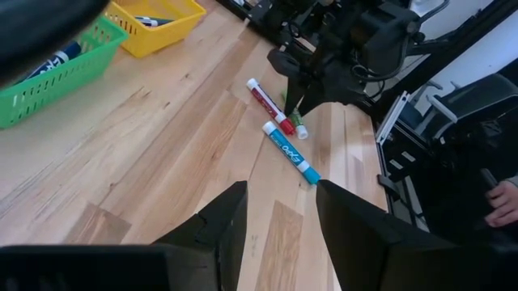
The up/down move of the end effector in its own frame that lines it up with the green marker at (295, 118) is 0.06m down.
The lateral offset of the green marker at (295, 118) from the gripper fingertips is 0.05m right.
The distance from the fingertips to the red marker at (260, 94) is 0.36m.
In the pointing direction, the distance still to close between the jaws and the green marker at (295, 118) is 0.36m.
